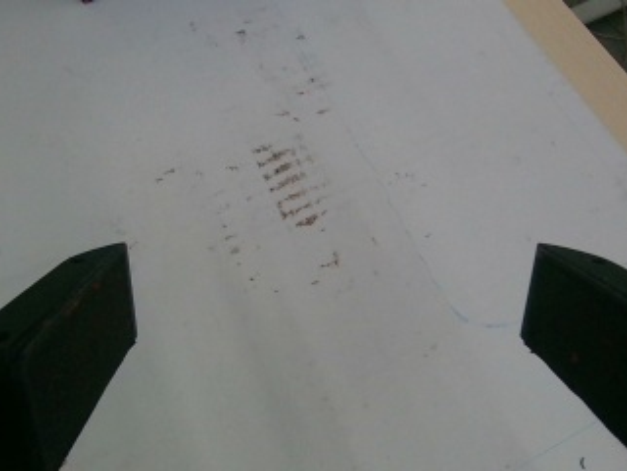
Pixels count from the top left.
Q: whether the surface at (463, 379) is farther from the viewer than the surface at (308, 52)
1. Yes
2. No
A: 2
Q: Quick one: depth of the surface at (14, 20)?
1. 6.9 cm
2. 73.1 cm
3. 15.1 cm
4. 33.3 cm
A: 4
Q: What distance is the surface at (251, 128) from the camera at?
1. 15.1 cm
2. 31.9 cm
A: 2
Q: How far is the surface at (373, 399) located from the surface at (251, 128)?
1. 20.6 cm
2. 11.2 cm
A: 1
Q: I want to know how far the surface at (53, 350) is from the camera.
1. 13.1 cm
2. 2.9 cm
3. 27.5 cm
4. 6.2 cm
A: 4
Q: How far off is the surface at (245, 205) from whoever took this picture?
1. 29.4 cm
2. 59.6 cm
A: 1
